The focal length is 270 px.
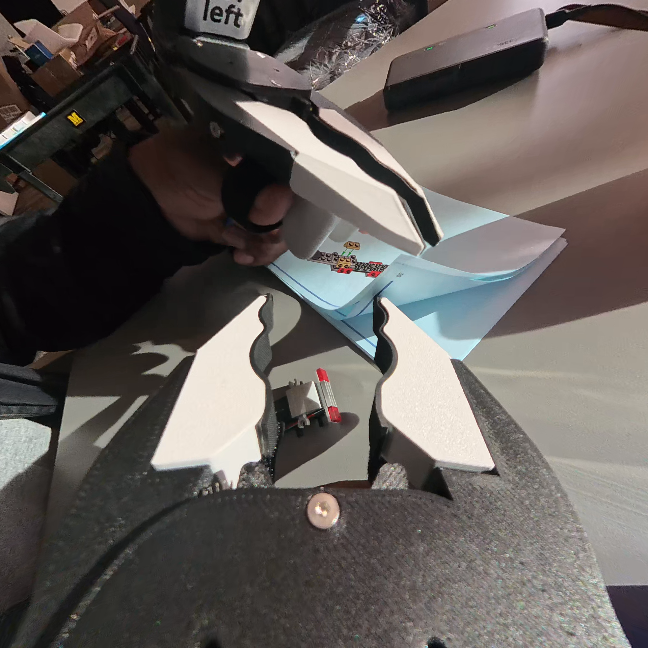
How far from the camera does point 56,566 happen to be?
46mm

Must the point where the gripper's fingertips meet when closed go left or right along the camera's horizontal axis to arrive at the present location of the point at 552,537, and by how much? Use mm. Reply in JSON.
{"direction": "right", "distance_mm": 45}

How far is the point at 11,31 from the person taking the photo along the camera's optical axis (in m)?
2.51

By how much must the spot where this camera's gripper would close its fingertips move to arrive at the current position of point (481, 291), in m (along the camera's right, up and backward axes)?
(0.096, 0.005, -0.011)

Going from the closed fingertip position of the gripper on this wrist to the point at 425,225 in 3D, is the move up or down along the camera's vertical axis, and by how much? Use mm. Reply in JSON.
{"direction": "up", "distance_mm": 34}

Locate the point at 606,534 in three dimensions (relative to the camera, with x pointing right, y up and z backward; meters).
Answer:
(0.109, -0.081, -0.105)

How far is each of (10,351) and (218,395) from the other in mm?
324

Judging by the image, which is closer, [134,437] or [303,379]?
[134,437]

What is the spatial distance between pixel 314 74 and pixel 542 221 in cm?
72.1

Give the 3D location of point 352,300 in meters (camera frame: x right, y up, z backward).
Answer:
(0.019, 0.016, -0.188)

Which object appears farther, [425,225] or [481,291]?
[481,291]

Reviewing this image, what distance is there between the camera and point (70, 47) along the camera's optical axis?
1584 mm

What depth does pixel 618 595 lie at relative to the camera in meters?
0.10

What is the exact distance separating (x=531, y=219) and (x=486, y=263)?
0.136 feet

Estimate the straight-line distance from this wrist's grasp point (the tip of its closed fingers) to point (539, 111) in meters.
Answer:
0.23

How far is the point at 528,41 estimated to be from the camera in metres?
0.21

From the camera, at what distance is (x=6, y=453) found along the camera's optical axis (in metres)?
0.22

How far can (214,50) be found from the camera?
0.14 metres

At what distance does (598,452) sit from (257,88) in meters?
0.23

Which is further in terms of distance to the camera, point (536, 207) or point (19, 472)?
point (19, 472)

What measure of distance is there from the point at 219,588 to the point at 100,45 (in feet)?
8.40

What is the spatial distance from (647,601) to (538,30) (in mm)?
355

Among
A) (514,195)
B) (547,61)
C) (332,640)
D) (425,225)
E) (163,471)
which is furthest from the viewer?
(547,61)

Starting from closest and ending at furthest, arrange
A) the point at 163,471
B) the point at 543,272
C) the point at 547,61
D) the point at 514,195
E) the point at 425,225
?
the point at 163,471
the point at 425,225
the point at 543,272
the point at 514,195
the point at 547,61

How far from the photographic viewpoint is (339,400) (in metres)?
0.17

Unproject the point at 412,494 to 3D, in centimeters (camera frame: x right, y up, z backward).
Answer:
(1.7, -3.3, -5.3)

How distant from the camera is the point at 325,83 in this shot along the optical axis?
0.64 m
